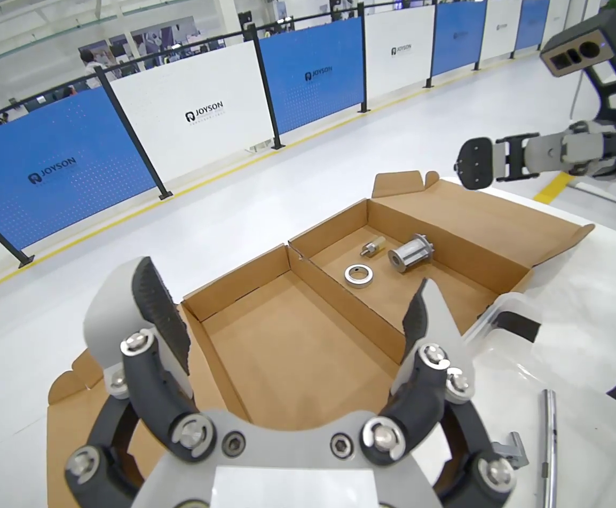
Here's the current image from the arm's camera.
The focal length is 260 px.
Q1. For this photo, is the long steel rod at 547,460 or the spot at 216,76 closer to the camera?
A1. The long steel rod at 547,460

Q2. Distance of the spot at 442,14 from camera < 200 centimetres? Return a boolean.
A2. False

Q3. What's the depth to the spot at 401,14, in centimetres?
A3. 331.6 centimetres

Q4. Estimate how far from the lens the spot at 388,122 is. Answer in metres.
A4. 3.179 metres

